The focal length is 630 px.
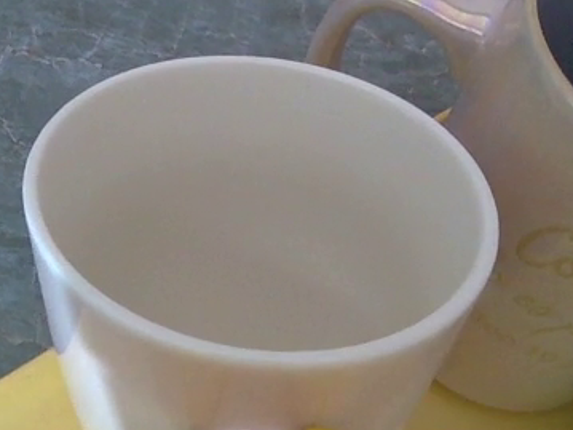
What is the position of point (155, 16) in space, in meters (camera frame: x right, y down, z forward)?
(-0.060, -0.090, 0.284)

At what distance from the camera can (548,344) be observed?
6.14 inches

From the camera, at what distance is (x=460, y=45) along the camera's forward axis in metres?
0.150

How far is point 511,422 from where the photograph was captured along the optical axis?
0.201 m

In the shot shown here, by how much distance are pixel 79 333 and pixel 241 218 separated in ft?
0.212

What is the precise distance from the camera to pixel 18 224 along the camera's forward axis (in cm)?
21.7

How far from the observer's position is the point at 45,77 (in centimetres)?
25.5

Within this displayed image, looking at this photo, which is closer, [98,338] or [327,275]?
[98,338]

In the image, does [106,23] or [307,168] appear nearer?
[307,168]

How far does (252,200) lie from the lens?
14.8cm

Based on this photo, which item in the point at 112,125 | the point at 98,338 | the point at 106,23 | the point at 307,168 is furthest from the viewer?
the point at 106,23

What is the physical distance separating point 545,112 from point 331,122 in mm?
43

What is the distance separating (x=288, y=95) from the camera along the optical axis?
138 mm

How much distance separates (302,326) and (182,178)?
0.048 metres

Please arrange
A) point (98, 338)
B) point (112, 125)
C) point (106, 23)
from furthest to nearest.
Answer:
point (106, 23)
point (112, 125)
point (98, 338)

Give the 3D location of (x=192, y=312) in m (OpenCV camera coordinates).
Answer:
(-0.023, 0.024, 0.152)

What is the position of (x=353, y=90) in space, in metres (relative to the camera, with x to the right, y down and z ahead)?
(0.014, -0.026, 0.133)

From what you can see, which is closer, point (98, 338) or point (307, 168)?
point (98, 338)

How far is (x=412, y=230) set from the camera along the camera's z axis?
13.2cm

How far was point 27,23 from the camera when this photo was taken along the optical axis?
10.64 inches

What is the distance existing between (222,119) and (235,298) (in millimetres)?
45
